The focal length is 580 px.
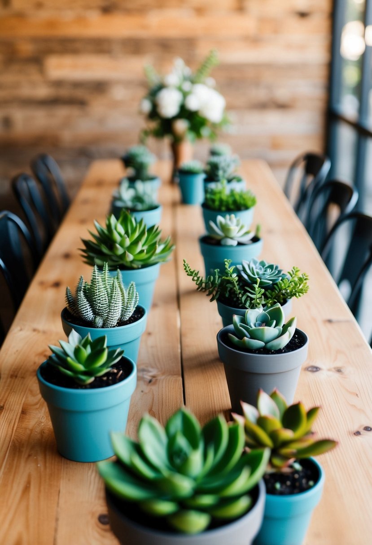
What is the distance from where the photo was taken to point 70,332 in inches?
41.3

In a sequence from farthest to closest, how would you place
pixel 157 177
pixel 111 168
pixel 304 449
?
pixel 111 168
pixel 157 177
pixel 304 449

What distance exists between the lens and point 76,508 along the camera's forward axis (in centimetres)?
80

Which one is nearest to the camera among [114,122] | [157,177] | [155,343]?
[155,343]

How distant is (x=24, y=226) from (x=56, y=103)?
207cm

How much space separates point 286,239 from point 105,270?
3.37 feet

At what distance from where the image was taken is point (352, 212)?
193cm

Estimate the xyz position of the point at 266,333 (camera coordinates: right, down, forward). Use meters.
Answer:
(0.13, 0.10, 0.90)

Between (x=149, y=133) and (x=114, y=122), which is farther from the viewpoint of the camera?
(x=114, y=122)

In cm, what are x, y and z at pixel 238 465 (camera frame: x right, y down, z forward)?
(6, 21, 63)

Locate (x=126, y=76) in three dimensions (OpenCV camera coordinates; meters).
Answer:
(-0.41, -1.34, 3.91)

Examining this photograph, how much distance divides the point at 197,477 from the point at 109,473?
9 centimetres

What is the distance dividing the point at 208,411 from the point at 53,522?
0.33 m

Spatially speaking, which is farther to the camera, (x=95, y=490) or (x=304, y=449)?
(x=95, y=490)

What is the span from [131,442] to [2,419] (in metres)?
0.43

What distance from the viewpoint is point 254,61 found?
12.8 feet

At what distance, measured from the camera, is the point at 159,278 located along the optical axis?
5.47 ft

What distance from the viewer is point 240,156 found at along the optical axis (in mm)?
4152

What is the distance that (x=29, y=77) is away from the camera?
12.8 ft

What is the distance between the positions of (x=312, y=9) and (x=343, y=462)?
3608 mm

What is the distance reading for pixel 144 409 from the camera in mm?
1010

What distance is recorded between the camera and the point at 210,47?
3881 mm

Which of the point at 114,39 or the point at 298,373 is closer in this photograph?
the point at 298,373
